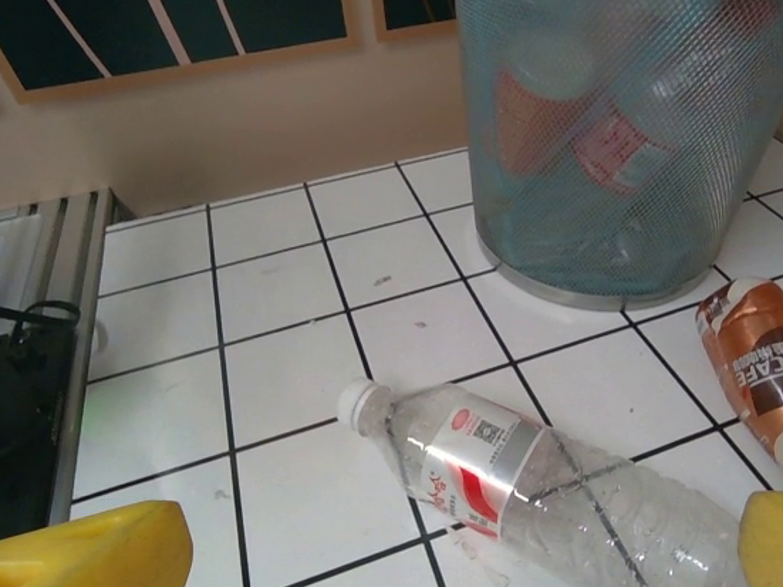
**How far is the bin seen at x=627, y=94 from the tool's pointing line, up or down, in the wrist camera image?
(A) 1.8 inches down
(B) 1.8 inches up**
(B) 1.8 inches up

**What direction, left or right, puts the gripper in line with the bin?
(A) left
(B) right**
(B) right

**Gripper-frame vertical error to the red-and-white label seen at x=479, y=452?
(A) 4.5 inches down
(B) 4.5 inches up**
(A) 4.5 inches down

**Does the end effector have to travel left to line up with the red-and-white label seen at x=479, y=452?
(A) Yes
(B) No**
(B) No

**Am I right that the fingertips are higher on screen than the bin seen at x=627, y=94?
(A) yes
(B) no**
(B) no

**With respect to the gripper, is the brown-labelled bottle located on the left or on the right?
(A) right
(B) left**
(A) right

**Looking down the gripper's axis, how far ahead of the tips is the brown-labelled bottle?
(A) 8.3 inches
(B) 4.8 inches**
(A) 8.3 inches

